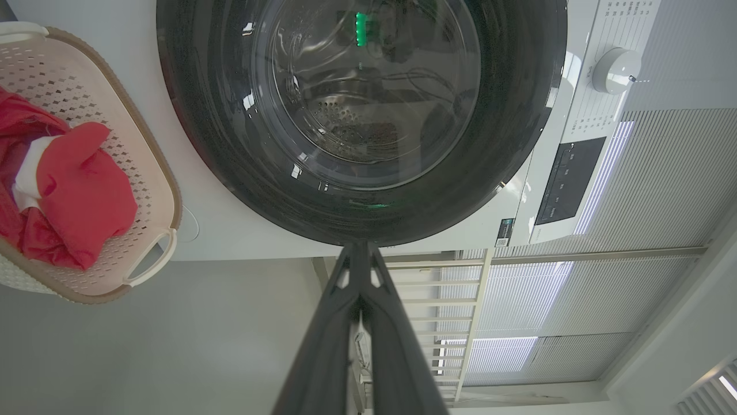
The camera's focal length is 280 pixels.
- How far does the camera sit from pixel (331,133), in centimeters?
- 44.1 cm
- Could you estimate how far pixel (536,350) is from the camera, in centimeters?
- 256.2 cm
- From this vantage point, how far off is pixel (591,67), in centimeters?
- 35.6 cm
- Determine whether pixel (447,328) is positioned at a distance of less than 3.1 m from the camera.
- yep
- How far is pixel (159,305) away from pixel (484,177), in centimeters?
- 66.2 cm
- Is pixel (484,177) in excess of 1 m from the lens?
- nope
